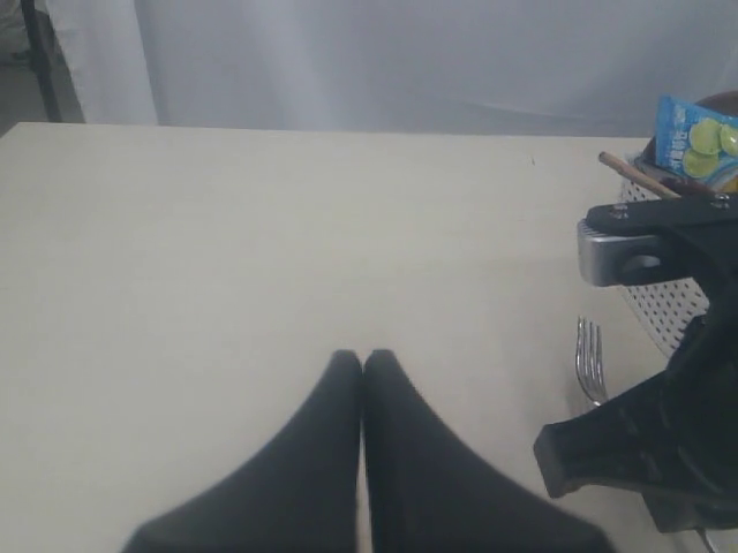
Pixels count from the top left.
> What's the depth to pixel x=611, y=48?
85.6 centimetres
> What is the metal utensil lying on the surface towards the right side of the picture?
The metal utensil on the right is a fork.
> Seen from the camera, which is farther off, pixel x=129, y=237 or pixel x=615, y=501?
pixel x=129, y=237
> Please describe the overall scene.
A pale, mostly bare table fills the view, with a light-coloured sheet hanging behind it. On the right, dark gripper parts partly obscure a fork and a white perforated basket holding several items, including a blue packet. Further dark gripper fingers extend into the picture from the bottom centre.
> What's the camera depth reading for the table at x=230, y=229?
49.3 centimetres
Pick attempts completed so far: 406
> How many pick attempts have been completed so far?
406 pick attempts.
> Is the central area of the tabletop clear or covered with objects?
The central area of the tabletop is clear.
